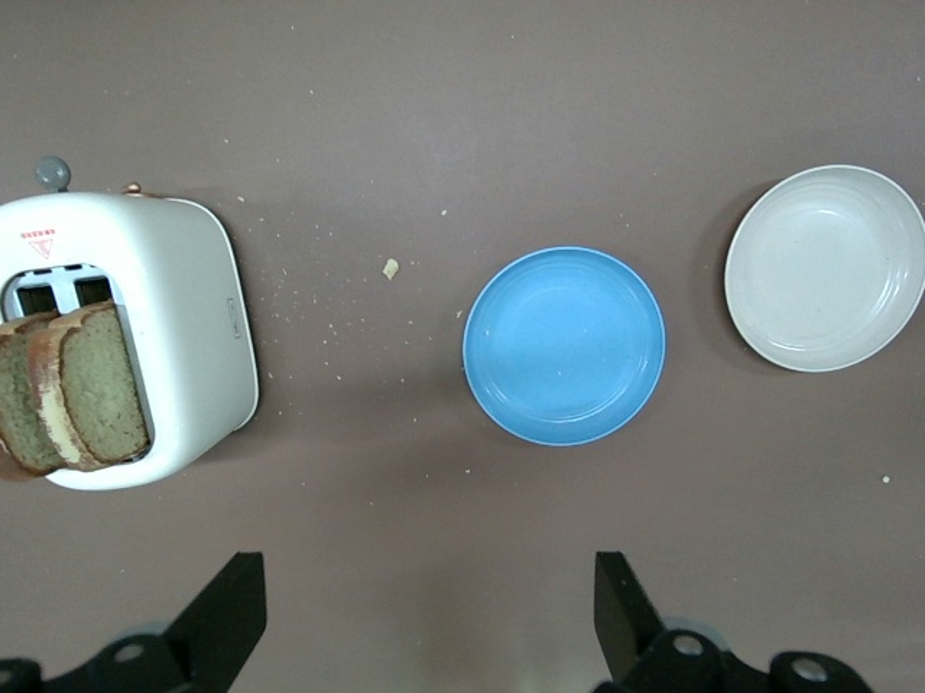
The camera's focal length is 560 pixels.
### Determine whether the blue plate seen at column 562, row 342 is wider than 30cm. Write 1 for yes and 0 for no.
0

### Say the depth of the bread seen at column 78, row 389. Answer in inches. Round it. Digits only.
14

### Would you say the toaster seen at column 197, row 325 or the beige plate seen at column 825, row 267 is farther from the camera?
beige plate

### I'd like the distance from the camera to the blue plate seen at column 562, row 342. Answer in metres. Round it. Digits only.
0.56

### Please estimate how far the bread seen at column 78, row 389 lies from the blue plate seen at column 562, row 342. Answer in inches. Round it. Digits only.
16

